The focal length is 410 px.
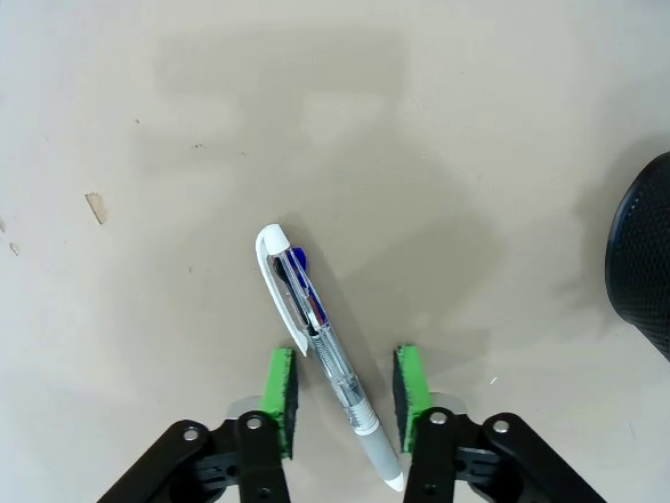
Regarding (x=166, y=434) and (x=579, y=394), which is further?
(x=579, y=394)

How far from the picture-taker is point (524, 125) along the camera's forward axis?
12.3 centimetres

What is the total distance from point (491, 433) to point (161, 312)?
125 mm

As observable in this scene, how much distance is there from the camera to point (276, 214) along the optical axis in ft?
0.447

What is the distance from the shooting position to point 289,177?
0.431 feet

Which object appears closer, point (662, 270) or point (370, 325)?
point (662, 270)

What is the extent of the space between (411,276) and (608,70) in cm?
10.5

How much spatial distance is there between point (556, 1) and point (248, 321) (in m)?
0.160

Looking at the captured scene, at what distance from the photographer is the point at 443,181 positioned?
0.429ft

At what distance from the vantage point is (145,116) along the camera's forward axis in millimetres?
124

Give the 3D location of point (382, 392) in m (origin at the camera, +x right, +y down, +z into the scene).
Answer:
(0.020, 0.058, 0.163)

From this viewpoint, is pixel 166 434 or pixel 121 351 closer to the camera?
pixel 166 434

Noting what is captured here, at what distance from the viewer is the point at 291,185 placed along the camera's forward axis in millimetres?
132

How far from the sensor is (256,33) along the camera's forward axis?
0.376ft

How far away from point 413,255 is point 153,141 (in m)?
0.097

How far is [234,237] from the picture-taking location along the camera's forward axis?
139mm

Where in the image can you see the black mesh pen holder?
[661, 269]

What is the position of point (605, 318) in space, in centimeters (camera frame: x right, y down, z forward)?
(11.6, 2.8, 14.9)

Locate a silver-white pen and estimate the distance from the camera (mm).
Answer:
(321, 344), 146 mm
